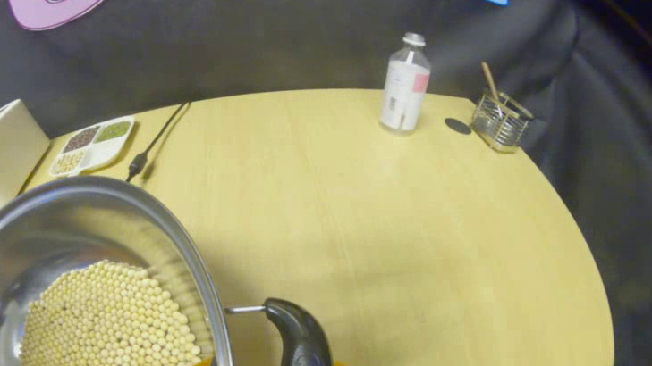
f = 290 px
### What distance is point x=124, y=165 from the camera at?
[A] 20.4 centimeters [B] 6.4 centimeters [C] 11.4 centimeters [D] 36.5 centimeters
D

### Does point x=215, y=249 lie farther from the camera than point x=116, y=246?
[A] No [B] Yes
B

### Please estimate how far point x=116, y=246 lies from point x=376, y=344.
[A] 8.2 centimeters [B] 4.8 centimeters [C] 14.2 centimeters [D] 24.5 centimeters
D

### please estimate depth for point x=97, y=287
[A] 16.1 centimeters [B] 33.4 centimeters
A

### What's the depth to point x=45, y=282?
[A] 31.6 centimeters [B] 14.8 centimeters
B

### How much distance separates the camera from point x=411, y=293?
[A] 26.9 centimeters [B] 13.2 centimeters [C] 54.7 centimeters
A

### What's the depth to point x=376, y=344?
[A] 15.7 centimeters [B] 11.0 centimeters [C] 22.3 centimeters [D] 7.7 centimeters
C

